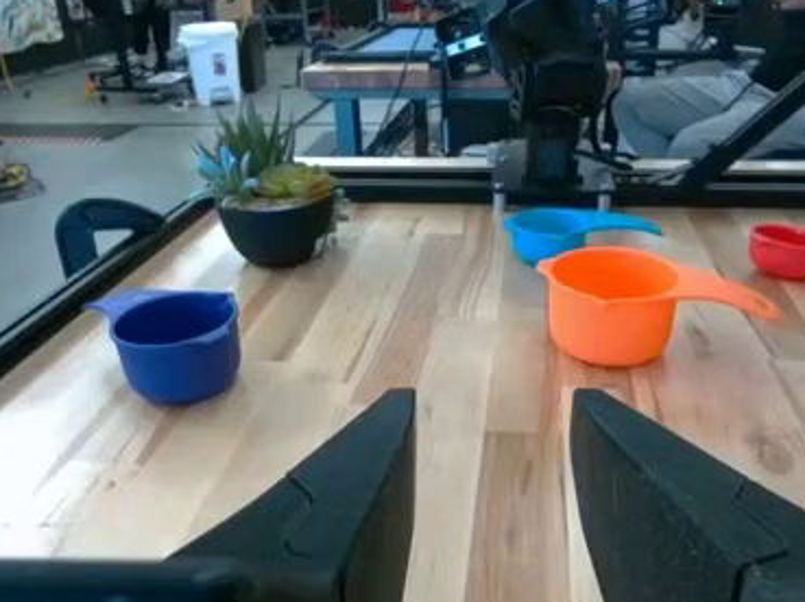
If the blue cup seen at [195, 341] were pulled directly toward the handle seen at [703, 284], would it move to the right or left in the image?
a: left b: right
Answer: b
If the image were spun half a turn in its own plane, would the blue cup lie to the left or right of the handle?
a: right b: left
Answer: a
